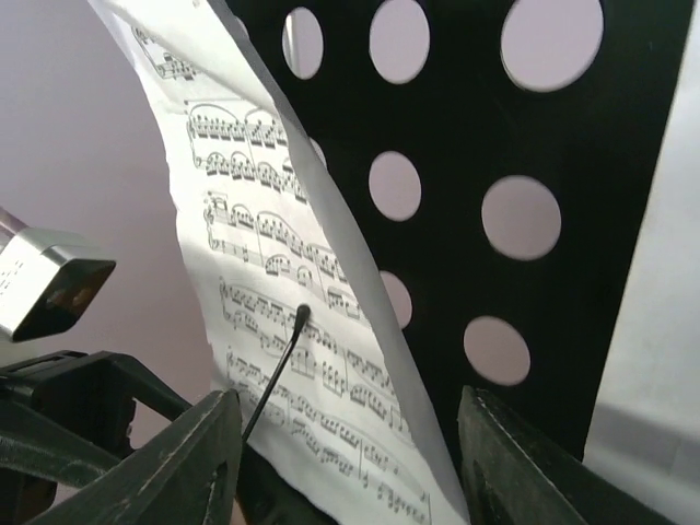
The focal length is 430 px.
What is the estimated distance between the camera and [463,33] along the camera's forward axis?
109mm

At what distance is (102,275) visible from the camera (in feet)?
0.67

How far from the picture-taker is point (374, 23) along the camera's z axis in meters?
0.13

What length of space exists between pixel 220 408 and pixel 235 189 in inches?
5.54

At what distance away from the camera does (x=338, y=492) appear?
217 mm

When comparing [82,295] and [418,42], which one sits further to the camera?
[82,295]

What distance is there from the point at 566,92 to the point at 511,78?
0.01 meters

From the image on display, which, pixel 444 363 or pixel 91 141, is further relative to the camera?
pixel 91 141

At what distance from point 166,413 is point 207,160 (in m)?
0.13

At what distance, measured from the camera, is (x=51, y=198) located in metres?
0.48

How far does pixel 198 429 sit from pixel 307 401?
0.504ft

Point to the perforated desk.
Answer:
(459, 131)

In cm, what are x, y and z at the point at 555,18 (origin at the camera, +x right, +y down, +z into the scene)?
(4.6, -5.3, 9.3)

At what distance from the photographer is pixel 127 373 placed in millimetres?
223

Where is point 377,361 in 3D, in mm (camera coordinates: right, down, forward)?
(12, 39, 164)

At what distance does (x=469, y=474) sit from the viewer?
86 millimetres

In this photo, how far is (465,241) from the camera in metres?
0.13

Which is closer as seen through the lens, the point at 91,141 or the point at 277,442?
the point at 277,442
